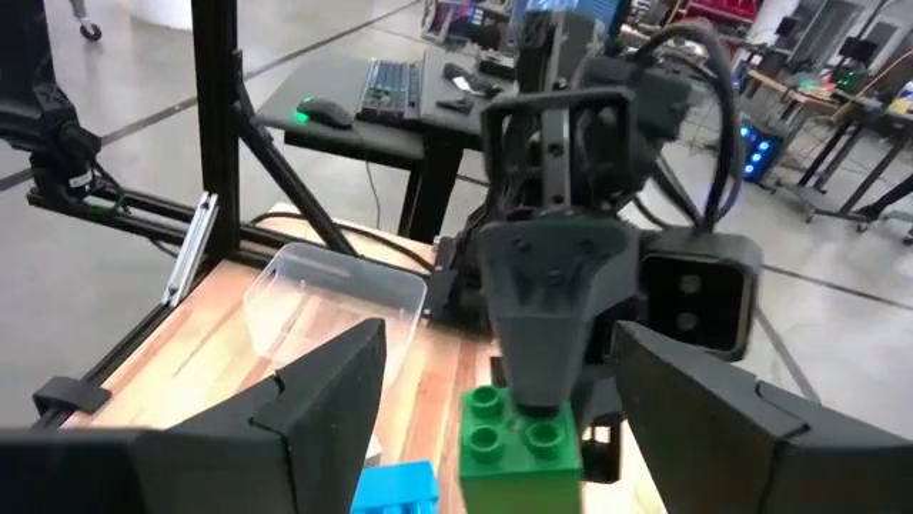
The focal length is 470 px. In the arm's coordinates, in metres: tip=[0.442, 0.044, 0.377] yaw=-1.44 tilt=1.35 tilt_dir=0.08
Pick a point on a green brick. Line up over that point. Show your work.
Green brick: at (521, 469)
Going straight down, the gripper lands at: (462, 431)
Gap right in the image ≈ 0.016 m
Gap up in the image ≈ -0.010 m
Image right, in the arm's axes = (cos(yaw), sin(yaw)) = (cos(-1.44), sin(-1.44)) = (0.130, -0.991)
Image up, in the arm's axes = (-sin(yaw), cos(yaw)) = (0.991, 0.130)
Move = gap right · image right + gap up · image up = 0.016 · (0.130, -0.991) + (-0.010) · (0.991, 0.130) = (-0.008, -0.017) m
New position = tip + move = (0.442, 0.044) + (-0.008, -0.017) = (0.434, 0.027) m
Length of the move = √((-0.008)² + (-0.017)²) = 0.019 m
Lined up before moving (within 0.02 m)? 0.019 < 0.02, so yes
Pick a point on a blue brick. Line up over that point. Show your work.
Blue brick: at (397, 487)
Going straight down, the gripper lands at: (462, 431)
Gap right in the image ≈ 0.021 m (as if seen from straight overhead; perspective puts the point's pixel left of the landing spot)
Gap up in the image ≈ 0.166 m (as if seen from straight overhead; perspective puts the point's pixel below the landing spot)
Image right, in the arm's axes = (cos(yaw), sin(yaw)) = (cos(-1.44), sin(-1.44)) = (0.130, -0.991)
Image up, in the arm's axes = (-sin(yaw), cos(yaw)) = (0.991, 0.130)
Move = gap right · image right + gap up · image up = 0.021 · (0.130, -0.991) + 0.166 · (0.991, 0.130) = (0.167, 0.001) m
New position = tip + move = (0.442, 0.044) + (0.167, 0.001) = (0.609, 0.045) m
Length of the move = √(0.167² + 0.001²) = 0.167 m
Lined up before moving (within 0.02 m)? 0.167 ≥ 0.02, so no
